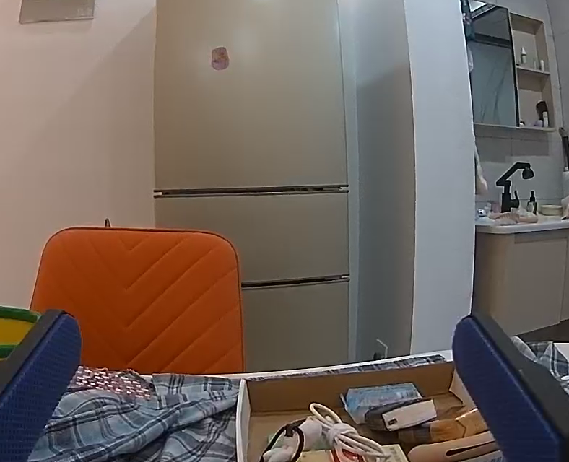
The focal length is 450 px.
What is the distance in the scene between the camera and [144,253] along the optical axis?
2.110 feet

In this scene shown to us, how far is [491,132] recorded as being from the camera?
1852 mm

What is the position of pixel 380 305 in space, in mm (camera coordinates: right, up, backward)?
(352, -276, -1587)

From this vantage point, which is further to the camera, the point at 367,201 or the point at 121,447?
the point at 367,201

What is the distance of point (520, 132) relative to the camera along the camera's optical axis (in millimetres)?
1894

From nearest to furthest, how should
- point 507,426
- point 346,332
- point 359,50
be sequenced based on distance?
point 507,426 < point 346,332 < point 359,50

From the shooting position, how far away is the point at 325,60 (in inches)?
45.44

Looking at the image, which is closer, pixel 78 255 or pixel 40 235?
pixel 78 255

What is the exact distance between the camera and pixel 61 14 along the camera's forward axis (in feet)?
4.62

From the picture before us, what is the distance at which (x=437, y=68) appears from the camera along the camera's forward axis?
1.31m

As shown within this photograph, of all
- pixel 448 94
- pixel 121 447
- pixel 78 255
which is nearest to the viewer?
pixel 121 447

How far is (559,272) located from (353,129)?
1.02 m

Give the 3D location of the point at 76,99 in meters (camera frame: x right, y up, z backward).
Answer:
(-0.771, 0.473, -1.461)

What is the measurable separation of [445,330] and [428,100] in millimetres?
752

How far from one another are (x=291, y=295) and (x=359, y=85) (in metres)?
0.95

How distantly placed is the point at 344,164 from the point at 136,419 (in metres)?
0.93

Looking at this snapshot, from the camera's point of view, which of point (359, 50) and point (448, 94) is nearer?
point (448, 94)

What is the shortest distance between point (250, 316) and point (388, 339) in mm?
607

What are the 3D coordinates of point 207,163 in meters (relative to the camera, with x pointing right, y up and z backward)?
(-0.194, 0.169, -1.101)

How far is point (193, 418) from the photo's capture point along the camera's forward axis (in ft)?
1.33

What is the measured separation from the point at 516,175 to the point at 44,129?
1.96m

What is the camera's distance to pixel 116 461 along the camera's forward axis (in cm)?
31.5

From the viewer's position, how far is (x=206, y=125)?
1092 millimetres
